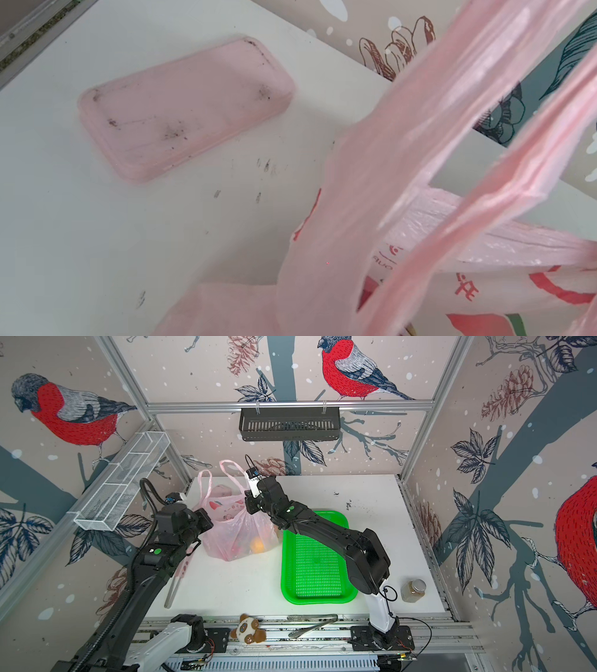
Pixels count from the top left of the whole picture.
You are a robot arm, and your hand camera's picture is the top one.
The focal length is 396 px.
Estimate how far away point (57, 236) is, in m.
0.311
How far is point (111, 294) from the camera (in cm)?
30.7
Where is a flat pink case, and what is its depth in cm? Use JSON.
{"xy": [185, 106], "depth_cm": 37.7}
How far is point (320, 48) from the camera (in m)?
0.542
